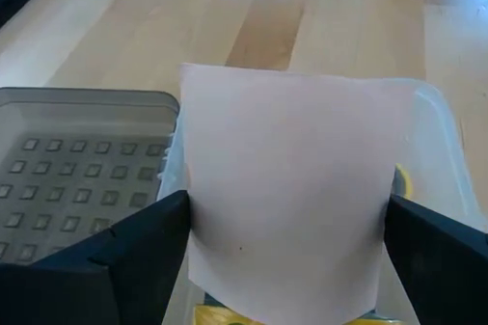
To shift a zoomed-in viewing window from the pink square notepad at (284, 186) over to the grey studded lid at (62, 171), would the window move left or right?
Left.
Coming at the grey studded lid at (62, 171) from the side opposite the gripper: is that from the right or left in the image?
Left.
If you set aside whichever of the grey studded lid at (62, 171) and the pink square notepad at (284, 186) is farther from the camera, is the pink square notepad at (284, 186) what remains?
Yes.
